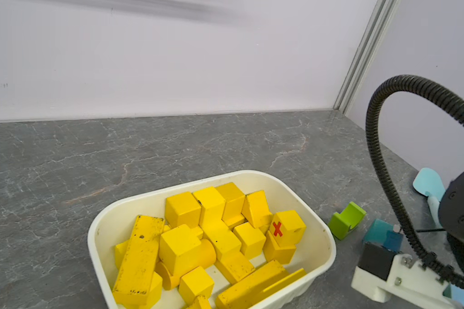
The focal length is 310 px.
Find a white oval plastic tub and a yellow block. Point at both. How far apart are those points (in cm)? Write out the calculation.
White oval plastic tub: at (111, 227), depth ≈ 31.2 cm
Yellow block: at (132, 284), depth ≈ 27.3 cm
Difference in the image plane ≈ 5.5 cm
Depth difference = 31.2 - 27.3 = 3.9 cm
Straight-line distance = √(difference in the image plane² + depth difference²) = √(5.5² + 3.9²) = 6.7 cm
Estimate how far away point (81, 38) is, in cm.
49.6
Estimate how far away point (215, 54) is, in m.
0.63
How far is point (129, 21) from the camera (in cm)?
52.1
